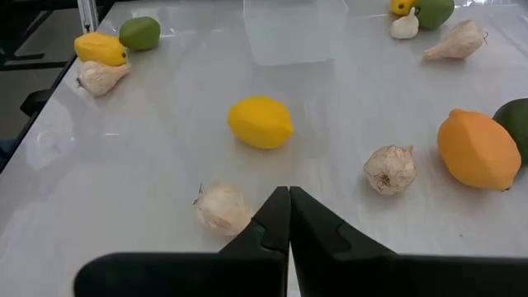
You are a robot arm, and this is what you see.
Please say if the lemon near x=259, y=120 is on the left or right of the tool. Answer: Left.
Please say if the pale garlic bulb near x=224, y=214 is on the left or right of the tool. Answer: Left.
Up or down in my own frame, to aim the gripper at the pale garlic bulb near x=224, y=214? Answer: Down.
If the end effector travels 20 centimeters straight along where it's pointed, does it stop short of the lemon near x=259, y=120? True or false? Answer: False.
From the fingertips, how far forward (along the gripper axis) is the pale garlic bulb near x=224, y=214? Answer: About 7.9 centimeters.
